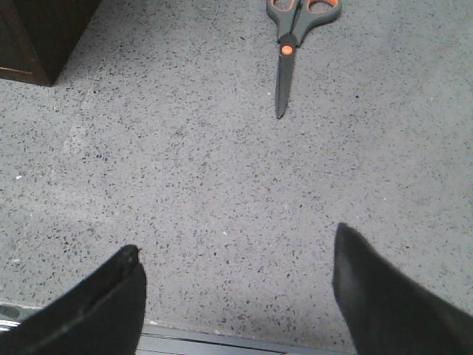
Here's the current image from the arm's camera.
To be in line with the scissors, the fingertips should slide 5.7 cm to the right.
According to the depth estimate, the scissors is 37.9 cm from the camera.
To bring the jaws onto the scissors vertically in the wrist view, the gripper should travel 8.0 cm up.
